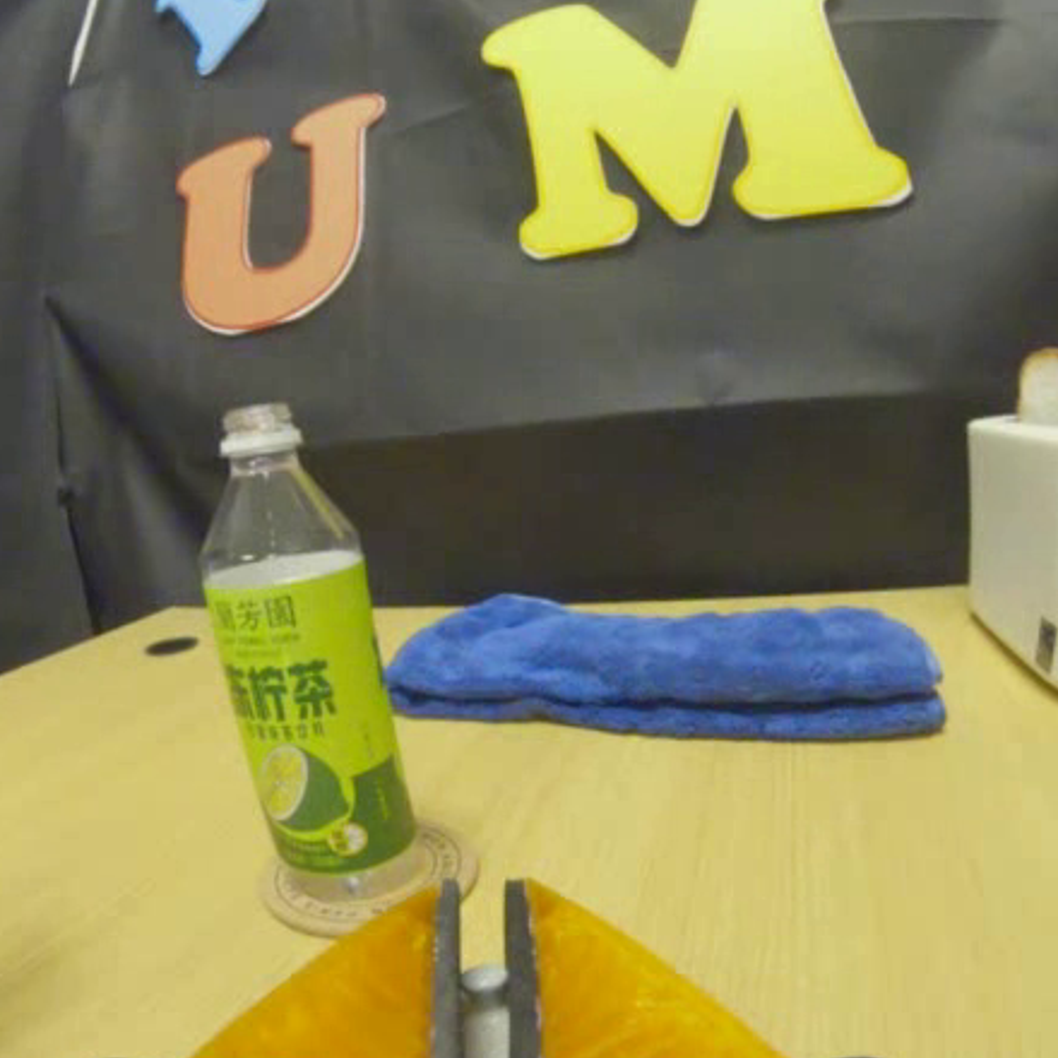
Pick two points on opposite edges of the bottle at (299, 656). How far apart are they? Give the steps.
Physical size ~ 5.5 cm
Edge pixels: (225, 673), (376, 640)
Size in pixels = sqrt((376 - 225)**2 + (673 - 640)**2) = 155 px
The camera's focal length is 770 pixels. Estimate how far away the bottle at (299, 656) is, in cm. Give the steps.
Depth = focal length * physical size / size in pixels = 770 * 5.5 / 155 = 27.3 cm
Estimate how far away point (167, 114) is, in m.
0.952
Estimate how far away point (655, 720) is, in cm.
41.1
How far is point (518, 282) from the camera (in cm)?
71.4
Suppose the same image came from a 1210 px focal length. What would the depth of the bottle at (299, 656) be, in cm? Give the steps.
Depth = focal length * physical size / size in pixels = 1210 * 5.5 / 155 = 42.9 cm
